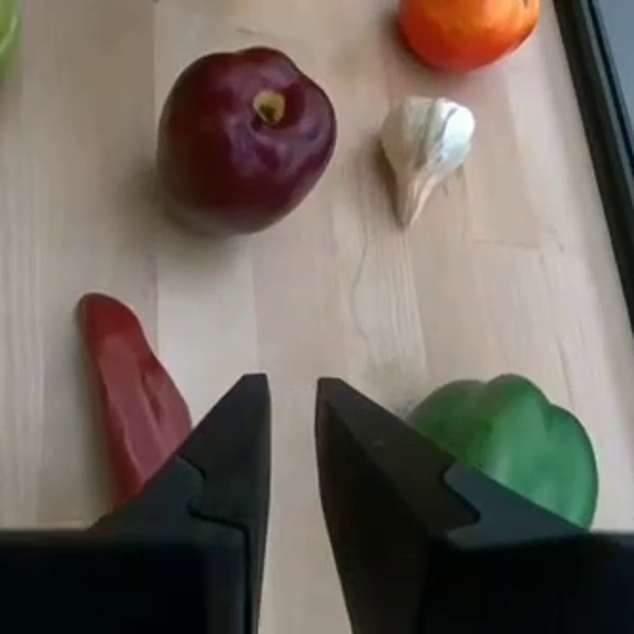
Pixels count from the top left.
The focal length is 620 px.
camera range to the green pepper: 238 millimeters
end effector lateral offset to the red chili: left: 51 millimeters
end effector approach distance the red chili: 106 millimeters
side offset from the gripper to the green pepper: right: 93 millimeters
